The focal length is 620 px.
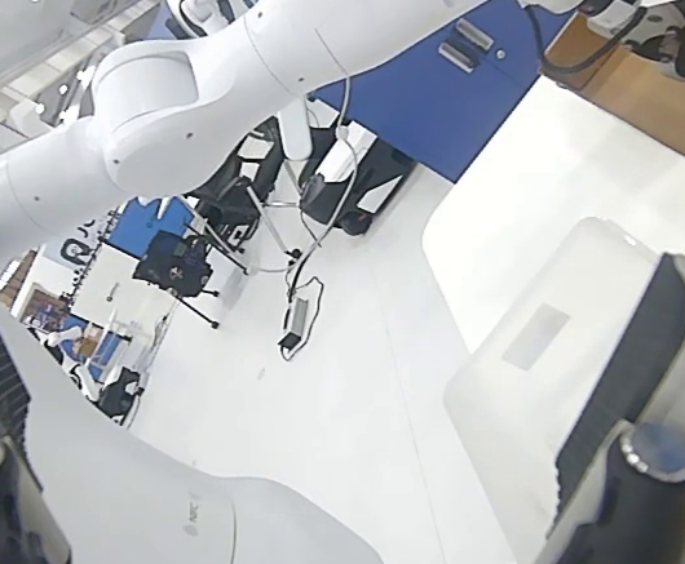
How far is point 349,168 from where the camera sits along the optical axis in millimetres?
2318

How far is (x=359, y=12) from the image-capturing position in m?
0.439

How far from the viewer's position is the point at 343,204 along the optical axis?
7.633 feet

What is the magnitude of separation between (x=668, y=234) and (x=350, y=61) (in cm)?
30.4

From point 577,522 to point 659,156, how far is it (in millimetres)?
593

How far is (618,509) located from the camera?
0.250 ft

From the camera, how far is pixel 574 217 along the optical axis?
64.6 cm

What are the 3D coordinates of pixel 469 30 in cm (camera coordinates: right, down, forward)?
(30.1, -57.1, 138.6)

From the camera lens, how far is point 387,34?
1.482 ft

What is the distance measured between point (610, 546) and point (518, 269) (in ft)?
2.075

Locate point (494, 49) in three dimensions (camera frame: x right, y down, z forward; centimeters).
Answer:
(36.2, -53.8, 141.9)

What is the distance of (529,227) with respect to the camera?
0.698 metres

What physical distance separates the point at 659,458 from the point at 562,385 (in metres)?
0.515

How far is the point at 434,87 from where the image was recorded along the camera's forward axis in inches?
56.04

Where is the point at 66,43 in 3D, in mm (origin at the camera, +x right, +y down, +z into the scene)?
(-2357, -2137, 5129)

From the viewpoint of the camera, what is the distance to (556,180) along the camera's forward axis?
0.698m
